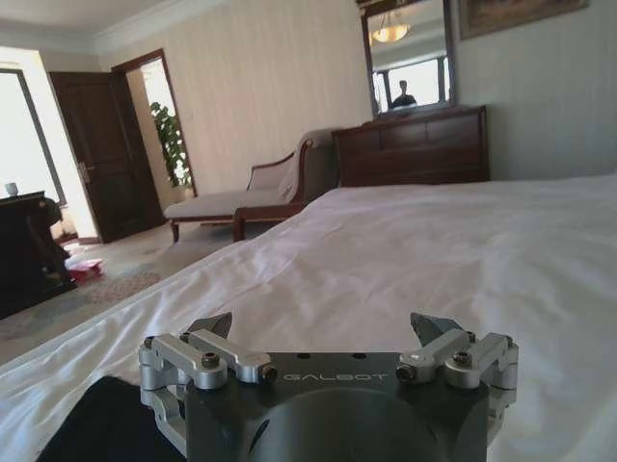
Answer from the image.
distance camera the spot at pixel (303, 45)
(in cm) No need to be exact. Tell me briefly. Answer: 348 cm or so.
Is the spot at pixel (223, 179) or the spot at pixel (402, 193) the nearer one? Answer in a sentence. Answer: The spot at pixel (402, 193) is in front.
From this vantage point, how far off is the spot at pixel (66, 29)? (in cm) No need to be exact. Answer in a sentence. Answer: That's 422 cm.
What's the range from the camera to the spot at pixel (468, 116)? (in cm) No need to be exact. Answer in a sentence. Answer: The spot at pixel (468, 116) sits about 261 cm away.
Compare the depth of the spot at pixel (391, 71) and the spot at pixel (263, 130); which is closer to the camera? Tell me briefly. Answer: Should be the spot at pixel (391, 71).
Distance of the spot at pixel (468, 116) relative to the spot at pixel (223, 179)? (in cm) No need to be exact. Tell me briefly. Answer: roughly 276 cm
